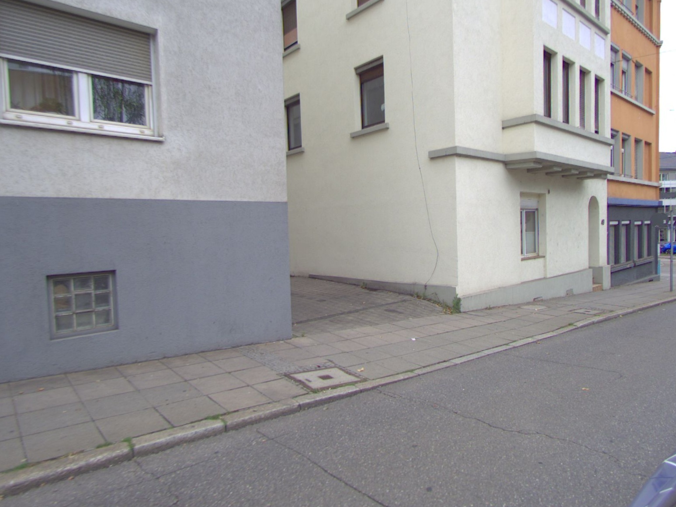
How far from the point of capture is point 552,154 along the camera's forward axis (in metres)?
11.5

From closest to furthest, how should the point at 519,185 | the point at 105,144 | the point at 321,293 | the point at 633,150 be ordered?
the point at 105,144, the point at 321,293, the point at 519,185, the point at 633,150

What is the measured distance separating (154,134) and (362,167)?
7506 millimetres

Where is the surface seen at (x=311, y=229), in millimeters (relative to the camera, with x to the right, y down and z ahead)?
(-890, -758, 14371)

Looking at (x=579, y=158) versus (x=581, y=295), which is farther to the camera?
(x=581, y=295)

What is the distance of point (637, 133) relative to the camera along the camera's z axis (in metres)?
19.2

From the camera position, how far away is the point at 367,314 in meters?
8.96

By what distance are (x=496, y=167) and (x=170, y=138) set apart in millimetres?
8414

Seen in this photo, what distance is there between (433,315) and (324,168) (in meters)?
6.35

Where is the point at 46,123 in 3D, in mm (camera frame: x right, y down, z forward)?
(-3279, -1409, 4803)

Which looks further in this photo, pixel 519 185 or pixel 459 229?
pixel 519 185

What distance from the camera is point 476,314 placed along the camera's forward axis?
9802 mm

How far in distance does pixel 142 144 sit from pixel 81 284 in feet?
5.87

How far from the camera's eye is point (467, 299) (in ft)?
33.4

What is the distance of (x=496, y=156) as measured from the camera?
11046 millimetres

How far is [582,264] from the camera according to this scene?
15015 mm

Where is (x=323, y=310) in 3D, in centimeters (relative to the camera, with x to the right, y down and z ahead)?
(-31, 117, 932)

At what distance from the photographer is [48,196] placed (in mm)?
4710

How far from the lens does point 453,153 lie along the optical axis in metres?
10.1

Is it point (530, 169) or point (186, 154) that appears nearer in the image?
point (186, 154)

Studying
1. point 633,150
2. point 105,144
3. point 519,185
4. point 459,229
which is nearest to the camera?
point 105,144

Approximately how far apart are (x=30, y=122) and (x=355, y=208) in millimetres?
8885

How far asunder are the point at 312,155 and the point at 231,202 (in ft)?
27.0
